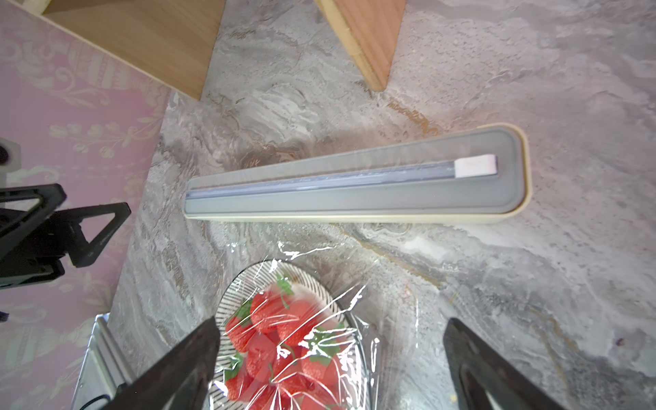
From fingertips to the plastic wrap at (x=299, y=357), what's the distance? 13.6 cm
